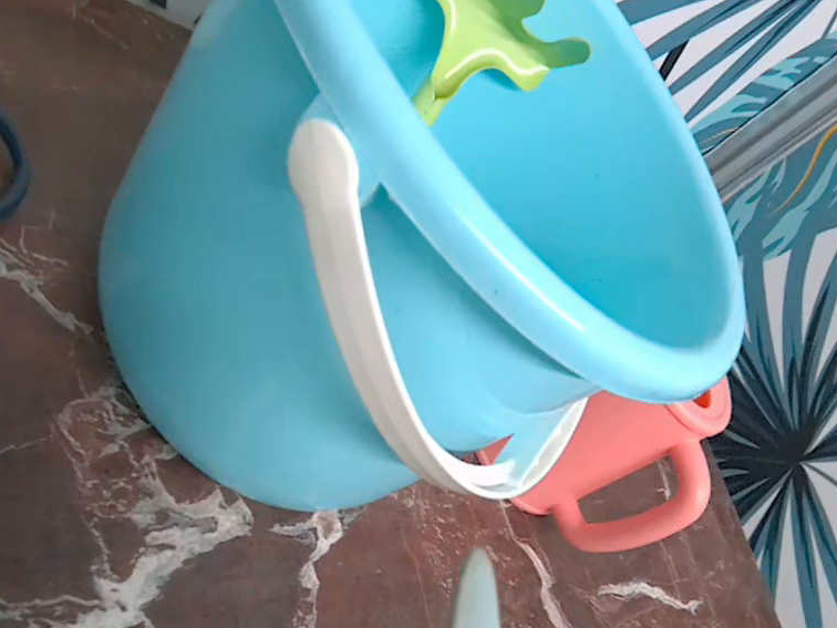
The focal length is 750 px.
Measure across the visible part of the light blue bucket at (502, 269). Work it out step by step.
Real span ~ 23.5 cm
Opposite edges: (100, 285), (615, 8)
Apparent span = sqrt((615 - 100)**2 + (285 - 8)**2) = 585 px
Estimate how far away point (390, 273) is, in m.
0.189
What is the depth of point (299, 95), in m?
0.181
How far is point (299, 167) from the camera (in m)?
0.160
